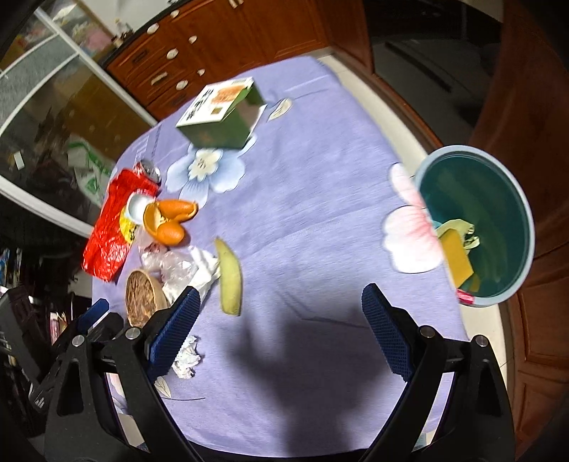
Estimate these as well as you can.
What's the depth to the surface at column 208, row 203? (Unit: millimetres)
275 millimetres
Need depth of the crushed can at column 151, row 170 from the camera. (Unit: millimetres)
323 millimetres
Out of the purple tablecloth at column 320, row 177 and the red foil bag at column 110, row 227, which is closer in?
The purple tablecloth
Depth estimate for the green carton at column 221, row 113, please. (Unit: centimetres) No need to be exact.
24 centimetres
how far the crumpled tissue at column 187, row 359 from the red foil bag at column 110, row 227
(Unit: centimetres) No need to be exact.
26 centimetres
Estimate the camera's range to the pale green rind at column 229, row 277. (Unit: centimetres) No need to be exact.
22 centimetres
